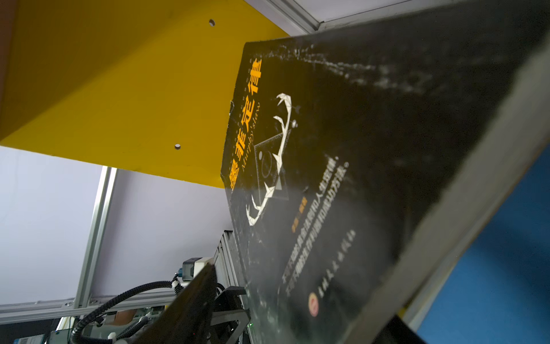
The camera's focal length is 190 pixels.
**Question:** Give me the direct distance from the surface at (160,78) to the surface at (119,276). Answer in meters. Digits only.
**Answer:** 0.767

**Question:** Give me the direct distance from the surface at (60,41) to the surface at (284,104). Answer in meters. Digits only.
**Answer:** 0.195

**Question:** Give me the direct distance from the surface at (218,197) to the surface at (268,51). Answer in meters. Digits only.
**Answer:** 0.607

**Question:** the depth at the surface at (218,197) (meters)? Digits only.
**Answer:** 0.693

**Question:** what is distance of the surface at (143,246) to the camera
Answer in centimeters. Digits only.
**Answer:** 65.4

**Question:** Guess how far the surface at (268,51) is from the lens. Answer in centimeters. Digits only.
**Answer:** 15.7

